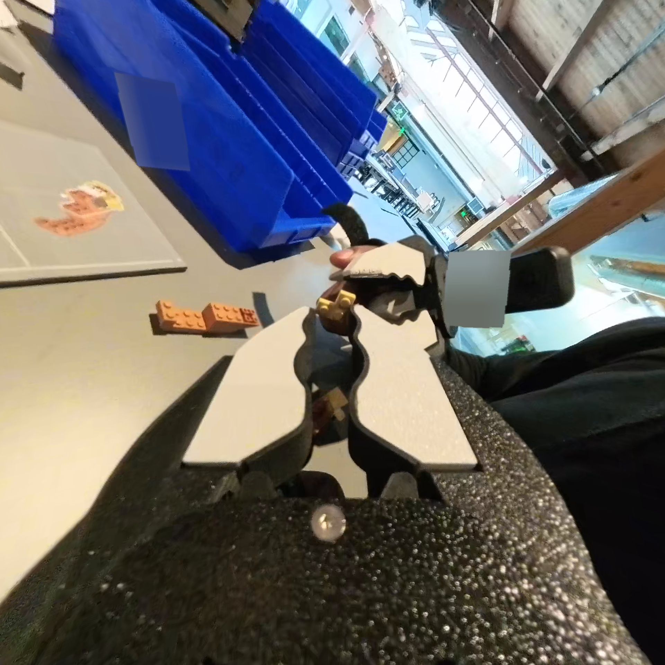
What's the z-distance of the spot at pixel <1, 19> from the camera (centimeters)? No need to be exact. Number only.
23
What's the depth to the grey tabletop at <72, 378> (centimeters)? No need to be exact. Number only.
14
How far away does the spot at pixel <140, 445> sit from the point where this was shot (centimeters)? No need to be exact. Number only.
7
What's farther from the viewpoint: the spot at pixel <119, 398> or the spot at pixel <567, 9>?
spot at pixel <567, 9>
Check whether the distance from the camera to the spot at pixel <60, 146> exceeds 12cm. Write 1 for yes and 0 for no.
1
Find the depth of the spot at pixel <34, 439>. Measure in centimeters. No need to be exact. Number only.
12
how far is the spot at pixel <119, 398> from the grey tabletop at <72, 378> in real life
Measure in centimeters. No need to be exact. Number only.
2
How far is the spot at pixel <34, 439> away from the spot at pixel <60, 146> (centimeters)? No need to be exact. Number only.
22
